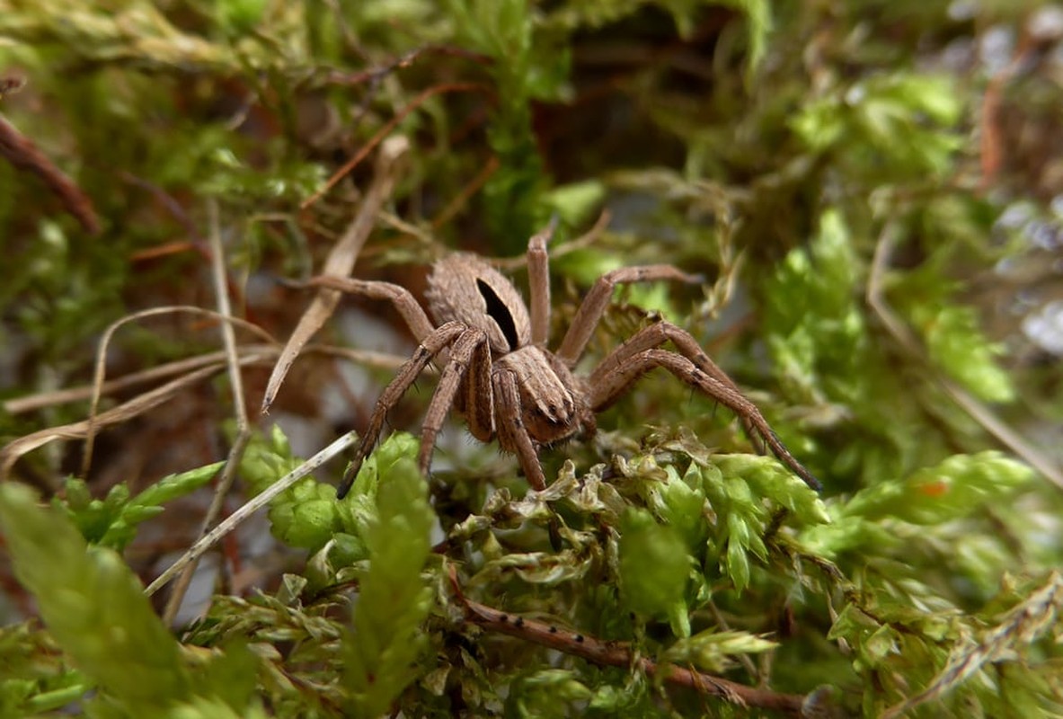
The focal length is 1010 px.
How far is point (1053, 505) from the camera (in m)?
0.038
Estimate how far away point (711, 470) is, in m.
0.029
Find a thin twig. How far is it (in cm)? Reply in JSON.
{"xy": [236, 402], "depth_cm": 3.2}
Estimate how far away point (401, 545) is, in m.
0.025
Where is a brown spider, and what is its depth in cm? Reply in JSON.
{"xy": [525, 366], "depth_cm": 3.4}
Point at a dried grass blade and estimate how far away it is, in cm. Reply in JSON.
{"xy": [341, 262], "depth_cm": 3.7}
